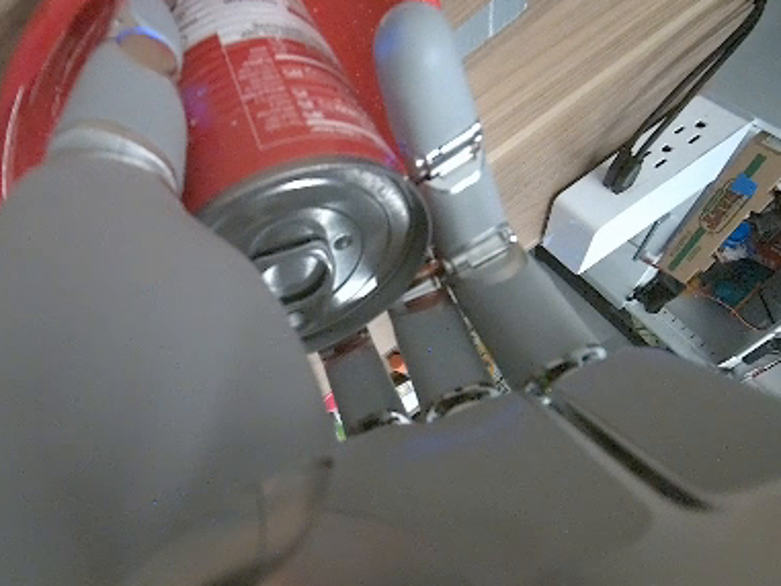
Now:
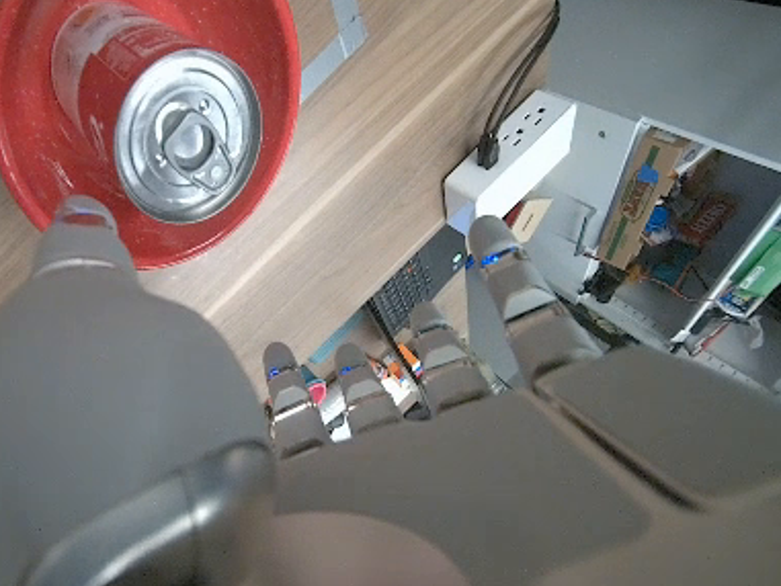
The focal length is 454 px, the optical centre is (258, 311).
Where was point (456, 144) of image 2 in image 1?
[582, 155]
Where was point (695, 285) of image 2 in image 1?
[758, 311]
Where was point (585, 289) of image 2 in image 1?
[634, 296]
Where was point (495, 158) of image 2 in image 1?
[630, 182]
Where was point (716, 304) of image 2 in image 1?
out of view
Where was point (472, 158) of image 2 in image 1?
[598, 176]
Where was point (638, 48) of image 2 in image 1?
[767, 32]
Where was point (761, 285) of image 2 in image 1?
out of view
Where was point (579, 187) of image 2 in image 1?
hidden
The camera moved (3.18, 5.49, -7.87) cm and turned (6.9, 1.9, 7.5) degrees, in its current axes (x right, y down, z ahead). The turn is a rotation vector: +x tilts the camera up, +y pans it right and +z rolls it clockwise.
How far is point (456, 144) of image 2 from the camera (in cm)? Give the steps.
Same point in image 1: (582, 155)
Lens distortion: small, but non-square pixels can throw off triangulation
Depth by eye ~ 46.6 cm
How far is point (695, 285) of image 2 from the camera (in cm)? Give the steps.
Same point in image 1: (758, 311)
Lens distortion: small
With the camera's turn undone = (758, 311) rotated by (-6.9, -1.9, -7.5) degrees = (725, 303)
Disparity in x = 725 - 695 = 30 px
Pixels from centre = 725 - 258 = 467 px
Depth = (focal length * move right - pixels from centre * move ahead) / disparity = (454 * 3.18 - 467 * (-7.87)) / 30 = (1443.72 - (-3675.29)) / 30 = 5119.01 / 30 = 170.6 cm
